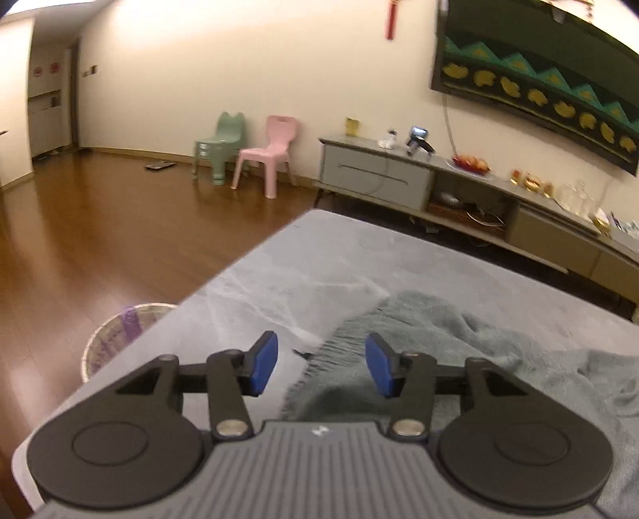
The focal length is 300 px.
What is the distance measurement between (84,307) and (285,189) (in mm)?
1509

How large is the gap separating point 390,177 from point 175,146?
2.110 meters

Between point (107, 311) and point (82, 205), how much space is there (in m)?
1.334

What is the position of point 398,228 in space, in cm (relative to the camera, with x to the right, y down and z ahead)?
(44.3, -25.3, 169.0)

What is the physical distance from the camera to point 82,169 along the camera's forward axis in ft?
7.570

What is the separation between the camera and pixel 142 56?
2.017 m

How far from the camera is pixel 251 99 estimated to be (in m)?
1.907

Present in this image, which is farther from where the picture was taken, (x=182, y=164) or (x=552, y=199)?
(x=182, y=164)

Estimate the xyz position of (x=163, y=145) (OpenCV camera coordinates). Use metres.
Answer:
(-1.595, -1.260, 2.467)

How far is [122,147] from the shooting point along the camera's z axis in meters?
2.758

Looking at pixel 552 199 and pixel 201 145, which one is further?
pixel 201 145

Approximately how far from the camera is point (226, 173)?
216.3cm

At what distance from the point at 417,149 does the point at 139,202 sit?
5.774ft

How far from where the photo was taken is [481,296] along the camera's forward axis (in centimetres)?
45.7

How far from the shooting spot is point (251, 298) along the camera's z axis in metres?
0.381

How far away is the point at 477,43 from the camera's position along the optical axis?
108.4 cm

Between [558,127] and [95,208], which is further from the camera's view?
[95,208]

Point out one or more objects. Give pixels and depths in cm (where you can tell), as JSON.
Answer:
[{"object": "TV cabinet", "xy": [459, 192], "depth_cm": 157.4}, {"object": "woven basket", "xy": [120, 339], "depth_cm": 51.8}, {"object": "grey-green garment", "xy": [459, 351]}, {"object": "grey table", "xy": [303, 264], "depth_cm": 46.6}]
